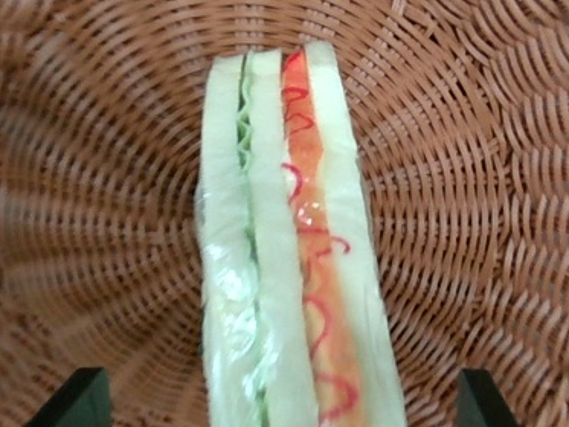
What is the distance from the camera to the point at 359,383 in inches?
6.06

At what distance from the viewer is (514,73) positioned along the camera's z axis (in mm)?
222

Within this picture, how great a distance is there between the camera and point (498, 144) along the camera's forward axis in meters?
0.242

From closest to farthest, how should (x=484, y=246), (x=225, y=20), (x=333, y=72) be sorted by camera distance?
(x=333, y=72)
(x=225, y=20)
(x=484, y=246)

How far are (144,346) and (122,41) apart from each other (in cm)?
12.7

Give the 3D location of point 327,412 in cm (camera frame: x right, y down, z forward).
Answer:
(1.1, 5.0, 14.9)

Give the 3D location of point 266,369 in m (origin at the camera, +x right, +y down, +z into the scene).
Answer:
(-0.004, 0.040, 0.154)

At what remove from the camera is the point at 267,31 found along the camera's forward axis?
0.230m

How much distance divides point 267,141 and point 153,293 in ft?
0.319

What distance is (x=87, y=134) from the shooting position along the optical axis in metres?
0.237

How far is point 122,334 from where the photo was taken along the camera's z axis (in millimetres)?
258

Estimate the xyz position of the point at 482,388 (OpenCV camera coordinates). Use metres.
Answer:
(0.045, 0.040, 0.133)

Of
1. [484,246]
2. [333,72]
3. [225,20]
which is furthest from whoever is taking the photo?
[484,246]

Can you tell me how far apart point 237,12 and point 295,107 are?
0.054 meters

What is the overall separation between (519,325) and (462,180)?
0.066 metres

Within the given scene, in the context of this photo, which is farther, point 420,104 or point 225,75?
point 420,104

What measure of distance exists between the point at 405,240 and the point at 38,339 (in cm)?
16.2

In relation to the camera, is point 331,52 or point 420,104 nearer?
point 331,52

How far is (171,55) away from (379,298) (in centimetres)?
12.7

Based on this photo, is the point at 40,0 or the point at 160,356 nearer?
the point at 40,0

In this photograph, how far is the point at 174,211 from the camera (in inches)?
9.70

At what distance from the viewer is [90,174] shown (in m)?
0.239

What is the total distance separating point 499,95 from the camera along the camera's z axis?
235 millimetres
